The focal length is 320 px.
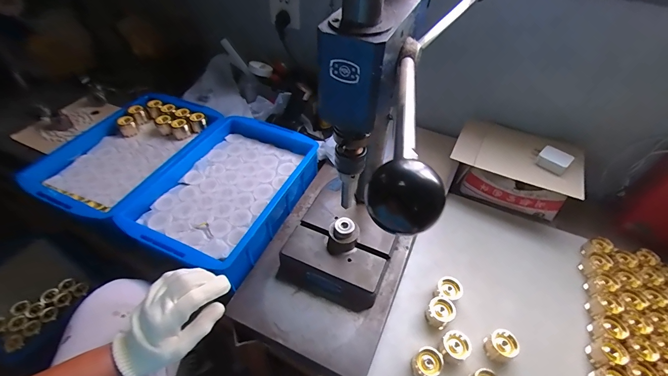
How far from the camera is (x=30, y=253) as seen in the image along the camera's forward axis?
88.4 cm

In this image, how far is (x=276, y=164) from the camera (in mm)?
701

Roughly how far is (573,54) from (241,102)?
0.78 meters

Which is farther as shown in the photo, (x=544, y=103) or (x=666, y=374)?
(x=544, y=103)

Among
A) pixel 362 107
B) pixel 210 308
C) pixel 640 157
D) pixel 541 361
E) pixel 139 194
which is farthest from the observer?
pixel 640 157

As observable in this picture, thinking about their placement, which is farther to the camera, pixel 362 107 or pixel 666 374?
pixel 666 374

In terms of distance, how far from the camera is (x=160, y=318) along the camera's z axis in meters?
0.38

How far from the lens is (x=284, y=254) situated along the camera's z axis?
550 millimetres

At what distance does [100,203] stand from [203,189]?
0.609ft

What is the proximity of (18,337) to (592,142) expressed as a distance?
1387 mm

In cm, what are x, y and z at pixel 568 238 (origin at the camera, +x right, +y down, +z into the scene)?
(49.4, 10.7, 67.8)

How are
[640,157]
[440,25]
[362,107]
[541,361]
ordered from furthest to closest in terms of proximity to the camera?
[640,157]
[541,361]
[440,25]
[362,107]

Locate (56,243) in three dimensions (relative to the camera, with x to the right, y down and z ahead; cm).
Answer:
(-77.2, 15.4, 89.9)

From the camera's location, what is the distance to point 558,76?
2.259 feet

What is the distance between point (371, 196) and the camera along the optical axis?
0.15m

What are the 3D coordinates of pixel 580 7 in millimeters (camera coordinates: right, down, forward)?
(467, -342, 611)

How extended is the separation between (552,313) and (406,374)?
30.7cm

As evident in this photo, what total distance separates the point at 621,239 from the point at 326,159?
26.63 inches

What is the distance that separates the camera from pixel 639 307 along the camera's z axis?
0.55 metres

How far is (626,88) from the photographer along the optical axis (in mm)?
640

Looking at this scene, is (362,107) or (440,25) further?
(440,25)

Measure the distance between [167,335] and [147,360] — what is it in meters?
0.04

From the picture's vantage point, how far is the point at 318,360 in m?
0.48
